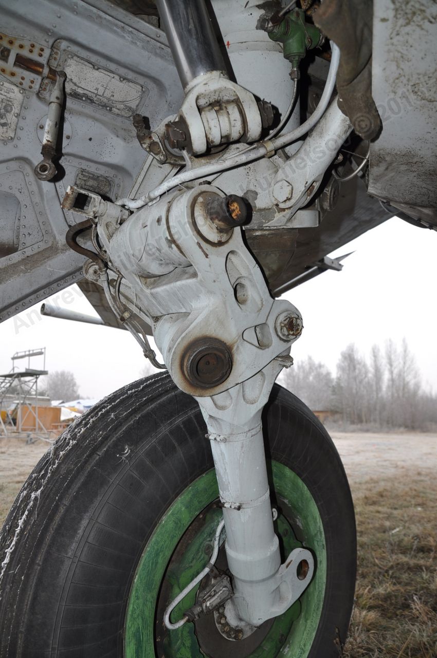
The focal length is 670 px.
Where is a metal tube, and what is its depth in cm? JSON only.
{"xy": [248, 521], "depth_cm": 147.7}
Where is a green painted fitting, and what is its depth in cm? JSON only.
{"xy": [295, 36], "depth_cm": 150.1}
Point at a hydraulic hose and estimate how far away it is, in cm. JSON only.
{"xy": [247, 154], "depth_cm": 141.1}
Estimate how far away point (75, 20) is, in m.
1.53
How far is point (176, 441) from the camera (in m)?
1.55
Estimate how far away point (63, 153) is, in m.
1.70
